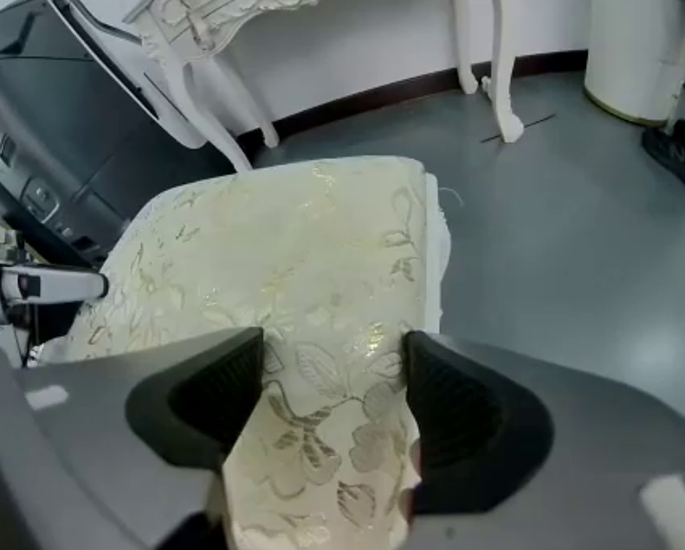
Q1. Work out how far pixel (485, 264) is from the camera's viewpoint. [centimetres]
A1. about 52.4 cm

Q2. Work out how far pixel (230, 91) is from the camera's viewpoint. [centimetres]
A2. about 81.0 cm

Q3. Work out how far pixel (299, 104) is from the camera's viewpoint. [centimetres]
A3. about 94.3 cm

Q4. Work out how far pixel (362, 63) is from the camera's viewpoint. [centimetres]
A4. about 76.8 cm

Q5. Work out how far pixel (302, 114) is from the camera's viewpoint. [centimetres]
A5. about 98.4 cm

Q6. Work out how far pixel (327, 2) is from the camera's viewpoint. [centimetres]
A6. about 54.3 cm

